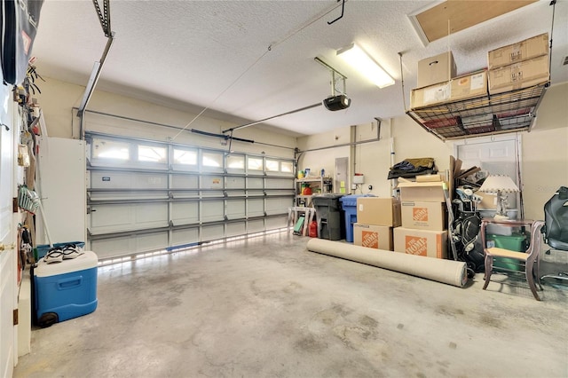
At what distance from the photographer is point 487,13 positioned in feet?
7.64

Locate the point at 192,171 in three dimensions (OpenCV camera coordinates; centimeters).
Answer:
(-209, -39, 523)

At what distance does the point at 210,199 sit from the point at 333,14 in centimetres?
439

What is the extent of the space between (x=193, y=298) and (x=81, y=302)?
105cm

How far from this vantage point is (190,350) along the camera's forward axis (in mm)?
1774

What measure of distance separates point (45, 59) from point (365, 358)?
16.4ft

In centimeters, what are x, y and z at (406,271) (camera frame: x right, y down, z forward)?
(171, 114, 320)

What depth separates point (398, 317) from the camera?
85.8 inches

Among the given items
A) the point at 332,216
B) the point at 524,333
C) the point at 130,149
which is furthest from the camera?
the point at 332,216

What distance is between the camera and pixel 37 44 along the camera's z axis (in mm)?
2729

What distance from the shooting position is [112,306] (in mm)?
2455

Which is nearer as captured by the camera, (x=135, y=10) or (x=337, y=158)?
(x=135, y=10)

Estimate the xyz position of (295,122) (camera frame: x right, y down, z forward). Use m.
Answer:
(0.32, -1.77, 6.08)

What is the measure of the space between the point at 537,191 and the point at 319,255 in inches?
155

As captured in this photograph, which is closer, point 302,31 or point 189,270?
point 302,31

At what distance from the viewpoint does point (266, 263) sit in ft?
12.6

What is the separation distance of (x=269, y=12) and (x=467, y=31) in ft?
7.34

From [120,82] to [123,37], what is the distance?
143 cm

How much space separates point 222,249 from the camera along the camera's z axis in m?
4.90

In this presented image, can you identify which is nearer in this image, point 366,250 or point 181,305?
point 181,305

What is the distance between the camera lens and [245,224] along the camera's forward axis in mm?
6246

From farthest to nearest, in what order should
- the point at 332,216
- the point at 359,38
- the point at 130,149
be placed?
1. the point at 332,216
2. the point at 130,149
3. the point at 359,38

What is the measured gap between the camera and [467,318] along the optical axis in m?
2.12
